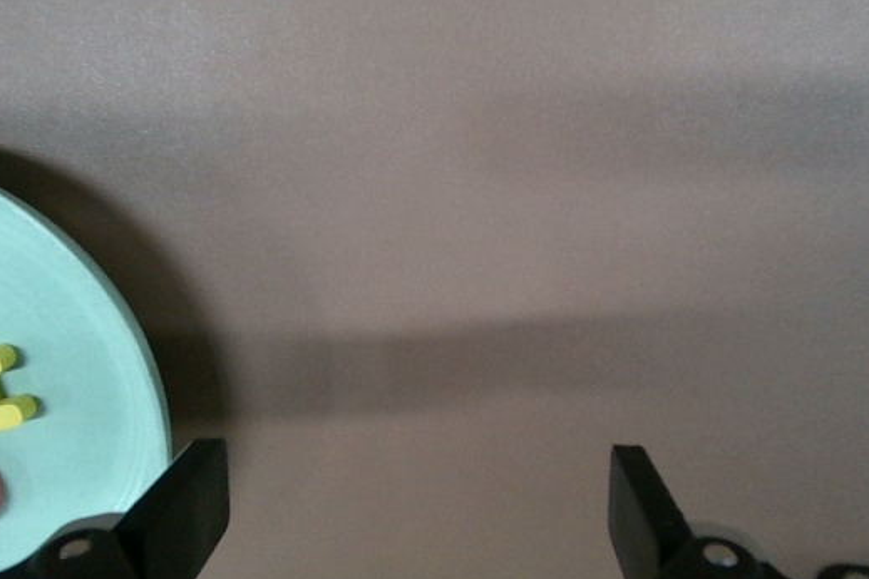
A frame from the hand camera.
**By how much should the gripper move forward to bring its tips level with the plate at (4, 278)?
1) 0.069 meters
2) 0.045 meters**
1) 0.069 meters

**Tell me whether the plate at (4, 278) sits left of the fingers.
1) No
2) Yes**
2) Yes

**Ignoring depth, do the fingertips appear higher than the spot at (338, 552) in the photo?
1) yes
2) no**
1) yes

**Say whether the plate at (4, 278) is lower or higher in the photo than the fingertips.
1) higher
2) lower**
1) higher

